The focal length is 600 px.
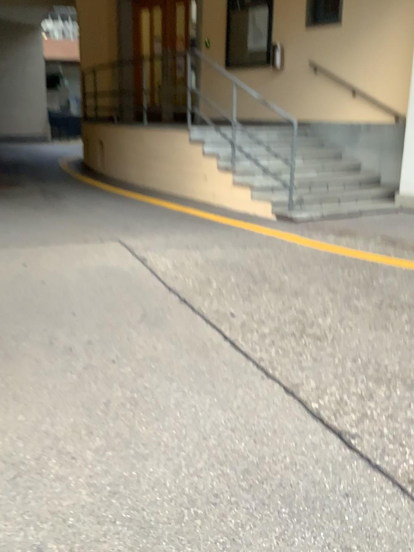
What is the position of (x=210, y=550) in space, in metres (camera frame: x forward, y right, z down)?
(1.90, 0.01, 0.86)

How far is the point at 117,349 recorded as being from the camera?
3.29 m

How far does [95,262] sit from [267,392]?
221 cm

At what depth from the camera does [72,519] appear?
6.63 ft

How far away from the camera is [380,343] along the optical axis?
346 centimetres

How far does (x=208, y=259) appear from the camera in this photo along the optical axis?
484 centimetres

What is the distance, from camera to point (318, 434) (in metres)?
2.56

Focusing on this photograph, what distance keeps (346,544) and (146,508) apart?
26.6 inches

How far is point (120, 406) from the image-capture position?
107 inches

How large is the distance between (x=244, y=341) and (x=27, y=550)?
1.81 m

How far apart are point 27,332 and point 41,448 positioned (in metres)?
1.21

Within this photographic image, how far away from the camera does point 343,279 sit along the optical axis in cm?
461

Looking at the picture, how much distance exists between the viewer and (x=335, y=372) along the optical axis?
3.11 metres

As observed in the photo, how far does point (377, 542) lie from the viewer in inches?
76.8

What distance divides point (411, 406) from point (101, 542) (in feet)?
5.15

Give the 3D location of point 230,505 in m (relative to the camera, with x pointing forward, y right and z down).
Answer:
(2.11, 0.08, 0.80)

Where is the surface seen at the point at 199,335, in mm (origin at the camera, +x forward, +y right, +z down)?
(3499, -42, 346)
